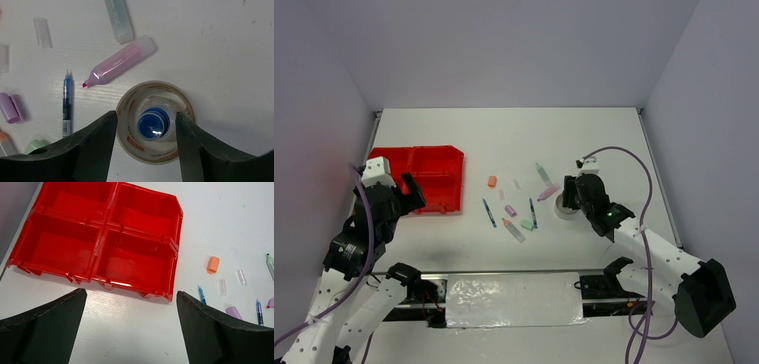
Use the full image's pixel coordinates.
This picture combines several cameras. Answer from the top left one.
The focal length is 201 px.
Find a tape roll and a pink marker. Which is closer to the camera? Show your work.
Tape roll: pixel (150, 157), depth ~ 21.1 cm
Pink marker: pixel (120, 62), depth ~ 24.7 cm
Depths: 21.1 < 24.7
Closer: tape roll
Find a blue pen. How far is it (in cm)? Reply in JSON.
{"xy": [65, 103], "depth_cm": 25.5}
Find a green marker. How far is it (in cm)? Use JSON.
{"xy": [116, 11], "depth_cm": 25.7}
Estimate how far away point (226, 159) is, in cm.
6.3
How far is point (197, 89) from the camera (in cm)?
24.4
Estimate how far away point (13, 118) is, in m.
0.249
